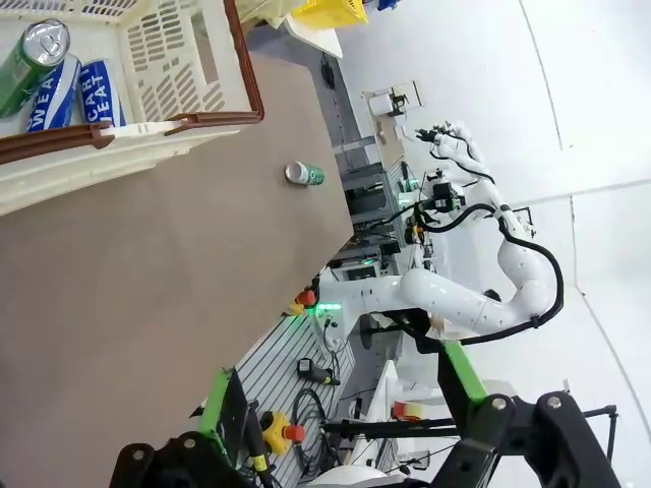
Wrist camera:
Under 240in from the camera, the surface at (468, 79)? Yep
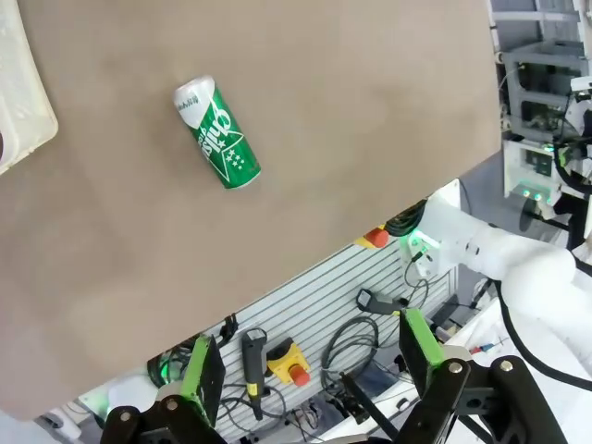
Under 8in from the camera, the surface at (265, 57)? Nope
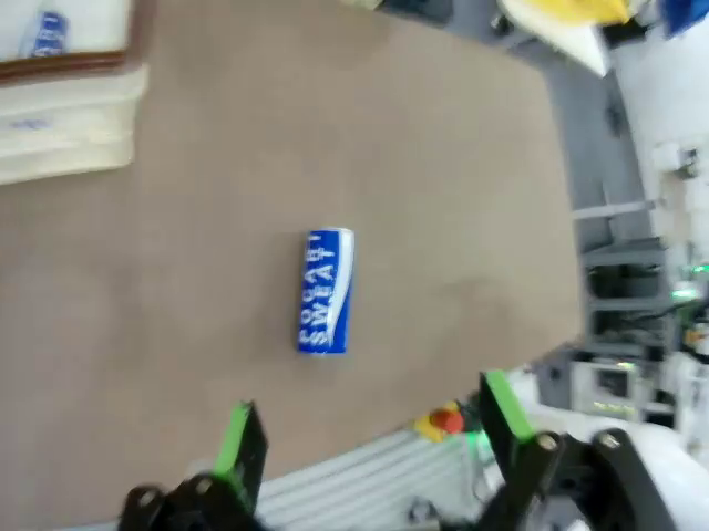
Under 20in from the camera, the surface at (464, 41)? Nope
